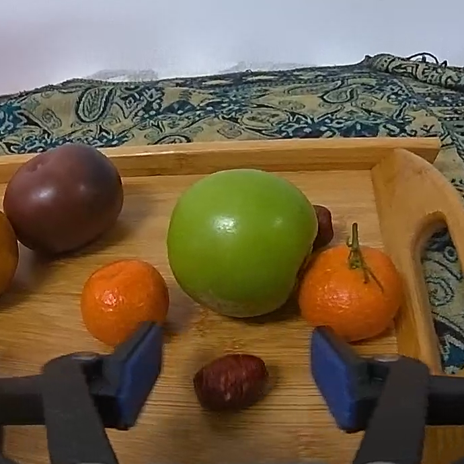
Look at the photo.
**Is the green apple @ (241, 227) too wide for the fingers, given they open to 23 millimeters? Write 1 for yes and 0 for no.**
1

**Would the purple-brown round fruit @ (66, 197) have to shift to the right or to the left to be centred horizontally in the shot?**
right

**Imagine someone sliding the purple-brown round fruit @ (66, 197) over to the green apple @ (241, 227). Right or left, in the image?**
right

